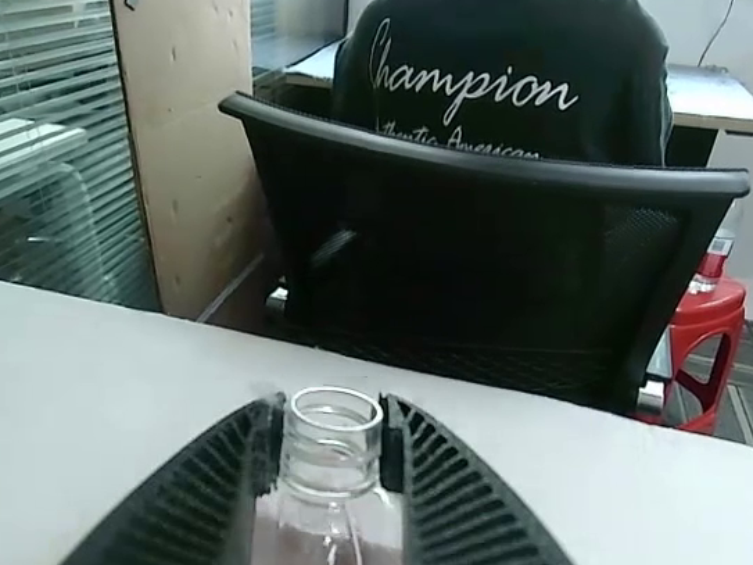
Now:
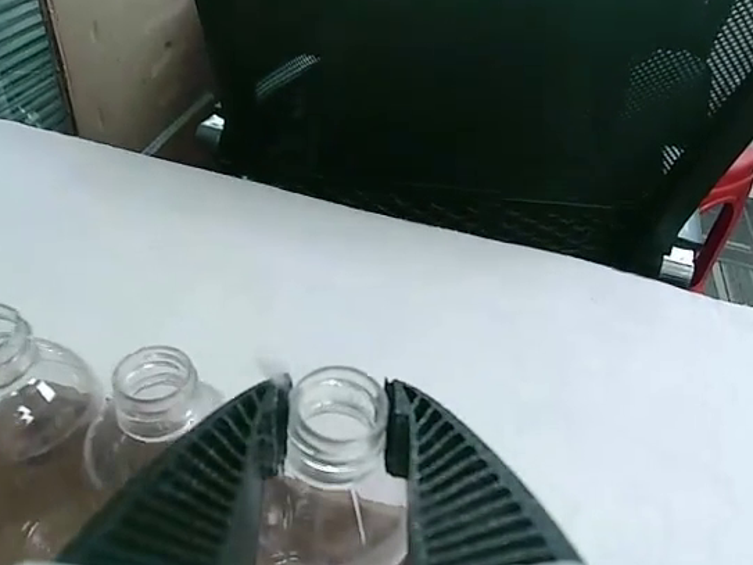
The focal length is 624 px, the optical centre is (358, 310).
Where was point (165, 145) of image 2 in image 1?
[225, 298]
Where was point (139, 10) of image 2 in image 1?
[209, 196]
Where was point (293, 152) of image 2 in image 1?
[339, 316]
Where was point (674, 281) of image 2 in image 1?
[644, 410]
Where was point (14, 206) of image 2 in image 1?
[158, 373]
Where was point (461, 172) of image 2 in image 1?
[468, 329]
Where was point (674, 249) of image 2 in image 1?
[648, 382]
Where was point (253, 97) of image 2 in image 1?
[309, 279]
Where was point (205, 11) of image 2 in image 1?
[277, 224]
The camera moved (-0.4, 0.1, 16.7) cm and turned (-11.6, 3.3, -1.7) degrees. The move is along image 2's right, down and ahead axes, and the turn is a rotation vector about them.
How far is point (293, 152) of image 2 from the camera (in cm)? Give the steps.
Match in image 1: (339, 316)
Lens distortion: small
With the camera's turn undone = (339, 316) rotated by (11.6, -3.3, 1.7) degrees = (304, 187)
Parallax in y = 187 - 152 = 35 px
Pixels from centre = 187 - 310 = -123 px
Depth = (focal length * move down - pixels from centre * move ahead) / parallax = (624 * 0.1 - (-123) * 16.7) / 35 = (62.4 - (-2054.1)) / 35 = 2116.5 / 35 = 60.5 cm
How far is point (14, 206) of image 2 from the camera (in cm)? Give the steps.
Match in image 1: (158, 373)
Lens distortion: small
With the camera's turn undone = (158, 373) rotated by (11.6, -3.3, 1.7) degrees = (117, 240)
Parallax in x = 117 - 14 = 103 px
Pixels from centre = 117 - 358 = -241 px
Depth = (focal length * move right - pixels from centre * move ahead) / parallax = (624 * (-0.4) - (-241) * 16.7) / 103 = (-249.6 - (-4024.7)) / 103 = 3775.1 / 103 = 36.7 cm
